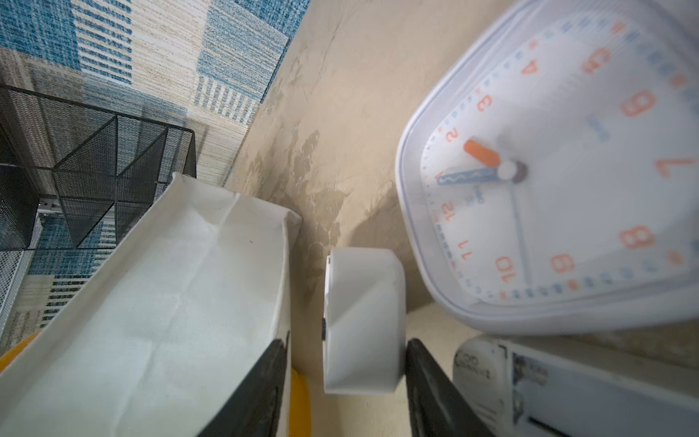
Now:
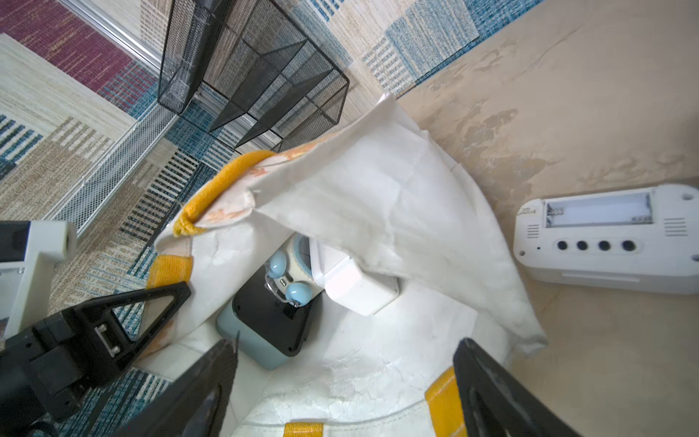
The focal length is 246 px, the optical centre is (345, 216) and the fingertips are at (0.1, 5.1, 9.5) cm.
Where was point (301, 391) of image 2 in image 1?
out of view
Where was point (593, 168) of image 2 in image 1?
[372, 198]
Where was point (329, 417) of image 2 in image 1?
out of view
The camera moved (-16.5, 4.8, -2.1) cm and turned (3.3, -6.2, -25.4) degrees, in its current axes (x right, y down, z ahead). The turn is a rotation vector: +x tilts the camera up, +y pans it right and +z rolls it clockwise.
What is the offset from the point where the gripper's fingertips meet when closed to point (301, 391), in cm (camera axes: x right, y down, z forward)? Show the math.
In image 1: out of view, so can't triangulate
Depth ≈ 25.7 cm
Right of the camera ≈ -4.6 cm
Down from the camera ≈ 17.1 cm
From the fingertips = (right, down, depth) - fingertips = (-4.6, 17.1, 25.7) - (0.1, 5.1, 9.5) = (-4.7, 12.0, 16.2) cm
If I closed now, would that point be between the fingertips? no
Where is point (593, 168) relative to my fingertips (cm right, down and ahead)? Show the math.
In image 1: (372, 198)
Lens distortion: small
Without the rotation = (372, 198) rotated by (-3.3, 6.2, 25.4) degrees = (401, 231)
Disparity in x = 401 - 593 = -192 px
Pixels from centre = 401 - 345 = 56 px
Depth = (focal length * move right - pixels from centre * move ahead) / disparity = (246 * (-16.5) - 56 * (-2.1)) / (-192) = (-4059 - (-117.6)) / (-192) = -3941.4 / (-192) = 20.5 cm
Right of the camera ≈ 20.8 cm
Down from the camera ≈ -3.7 cm
From the fingertips = (right, down, depth) - fingertips = (20.8, -3.7, 20.5) - (0.1, 5.1, 9.5) = (20.7, -8.8, 11.0) cm
If I closed now, would that point be between the fingertips? no
